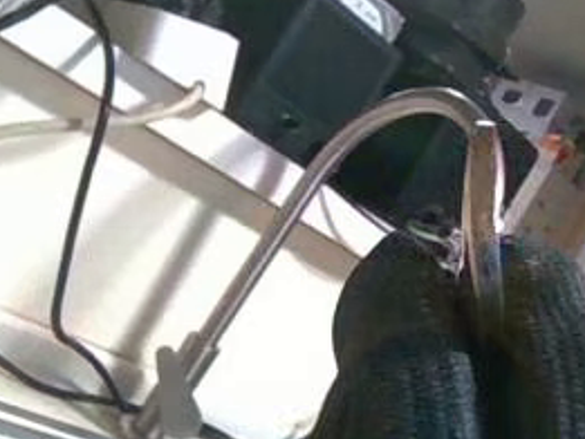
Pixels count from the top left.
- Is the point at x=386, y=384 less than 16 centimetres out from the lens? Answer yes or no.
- yes
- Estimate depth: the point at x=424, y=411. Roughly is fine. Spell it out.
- six centimetres
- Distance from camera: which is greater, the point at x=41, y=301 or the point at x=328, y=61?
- the point at x=328, y=61
